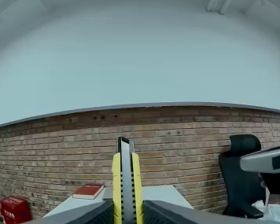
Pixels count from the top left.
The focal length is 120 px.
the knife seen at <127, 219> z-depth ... 3.1 inches.
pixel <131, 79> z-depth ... 37.4 inches.
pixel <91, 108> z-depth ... 35.6 inches.
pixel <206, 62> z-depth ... 40.5 inches.
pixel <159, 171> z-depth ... 34.9 inches.
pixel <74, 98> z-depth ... 35.3 inches.
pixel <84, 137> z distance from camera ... 37.3 inches.
